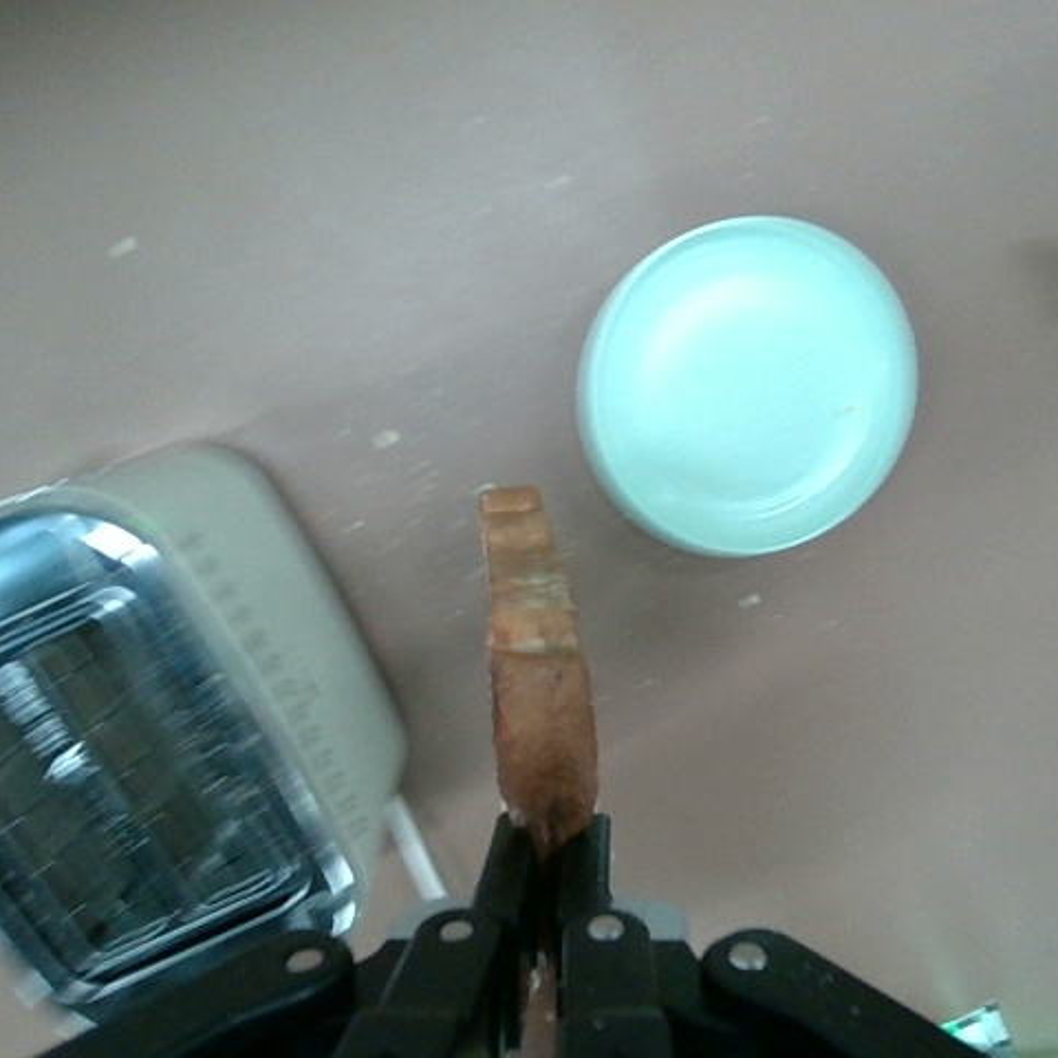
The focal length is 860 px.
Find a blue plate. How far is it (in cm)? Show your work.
Pixel: (746, 380)
Opposite edges: (592, 464), (903, 308)
Size in pixels = sqrt((903 - 592)^2 + (464 - 308)^2) = 348 px
Actual size: about 21.0 cm
Depth = focal length * actual size / size in pixels = 860 * 21.0 / 348 = 51.9 cm
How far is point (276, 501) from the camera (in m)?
0.458
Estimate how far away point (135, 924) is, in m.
0.371
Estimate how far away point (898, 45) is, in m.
0.491
